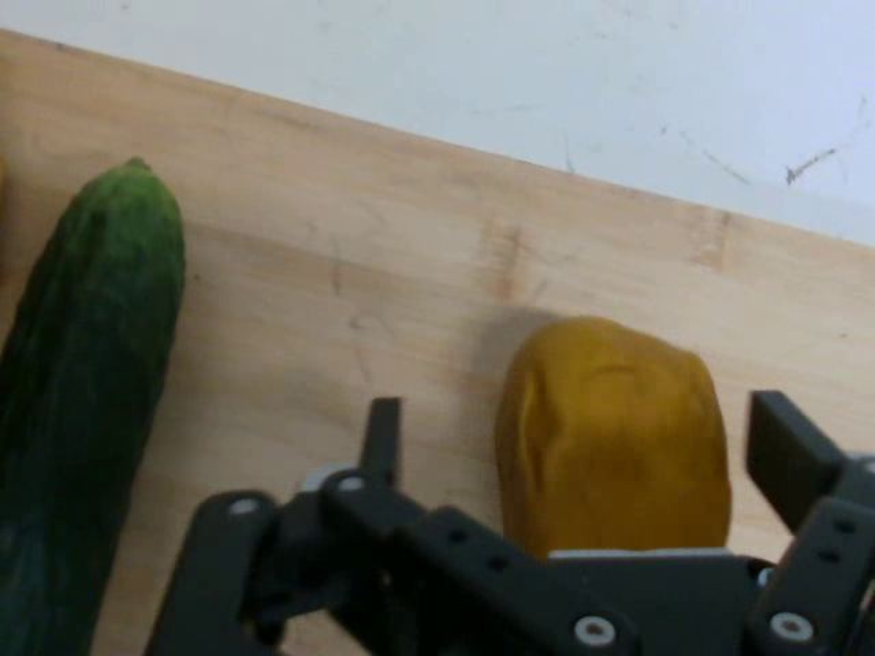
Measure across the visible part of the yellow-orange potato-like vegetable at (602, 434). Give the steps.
Real size ≈ 6.0 cm
Edge pixels: (495, 441), (723, 427)
Apparent size = √((723 − 495)² + (441 − 427)²) = 228 px
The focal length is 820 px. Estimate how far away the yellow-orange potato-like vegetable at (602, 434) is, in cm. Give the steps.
Depth = focal length × real size ÷ apparent size = 820 × 6.0 ÷ 228 = 21.6 cm
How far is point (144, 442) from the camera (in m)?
0.218
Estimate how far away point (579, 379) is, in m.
0.212
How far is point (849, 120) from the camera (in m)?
0.287
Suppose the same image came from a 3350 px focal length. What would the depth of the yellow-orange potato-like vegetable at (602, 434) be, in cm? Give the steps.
Depth = focal length × real size ÷ apparent size = 3350 × 6.0 ÷ 228 = 88.2 cm
